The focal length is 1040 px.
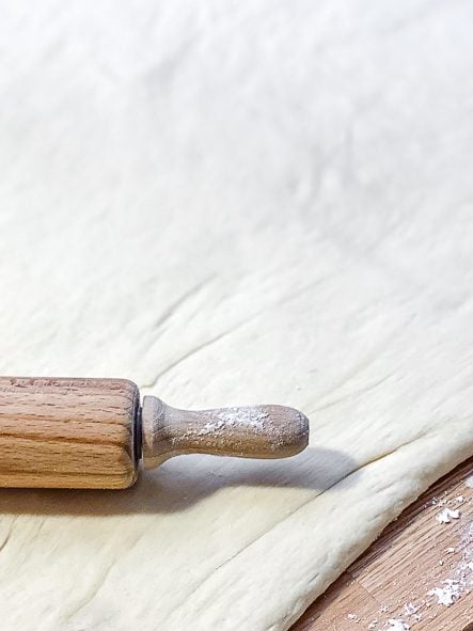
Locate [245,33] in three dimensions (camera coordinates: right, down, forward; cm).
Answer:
(1, -34, 126)

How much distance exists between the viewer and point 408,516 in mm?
824

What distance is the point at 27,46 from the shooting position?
1238 millimetres

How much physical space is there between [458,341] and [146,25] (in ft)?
1.94

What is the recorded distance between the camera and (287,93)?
3.88 feet

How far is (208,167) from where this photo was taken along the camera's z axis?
109 centimetres

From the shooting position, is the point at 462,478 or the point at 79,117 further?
the point at 79,117

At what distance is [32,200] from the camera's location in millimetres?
1051

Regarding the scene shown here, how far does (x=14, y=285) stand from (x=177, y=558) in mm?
326

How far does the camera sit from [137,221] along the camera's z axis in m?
1.03

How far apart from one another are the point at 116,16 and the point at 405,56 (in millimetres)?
355

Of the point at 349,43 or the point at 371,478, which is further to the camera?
the point at 349,43

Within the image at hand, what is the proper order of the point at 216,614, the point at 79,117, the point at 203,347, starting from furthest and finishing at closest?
the point at 79,117
the point at 203,347
the point at 216,614

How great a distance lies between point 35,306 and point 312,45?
0.51 m

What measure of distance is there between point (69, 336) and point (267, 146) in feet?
1.10

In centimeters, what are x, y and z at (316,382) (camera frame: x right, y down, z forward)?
(7, 6, 89)

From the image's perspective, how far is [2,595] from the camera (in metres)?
0.75

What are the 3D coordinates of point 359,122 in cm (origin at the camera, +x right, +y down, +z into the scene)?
(13, -21, 115)

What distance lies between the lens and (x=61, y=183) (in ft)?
3.52

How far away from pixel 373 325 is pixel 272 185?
0.70ft

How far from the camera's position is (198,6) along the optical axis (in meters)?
1.30

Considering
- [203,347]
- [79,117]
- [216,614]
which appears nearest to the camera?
[216,614]

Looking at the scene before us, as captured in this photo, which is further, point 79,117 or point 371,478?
point 79,117
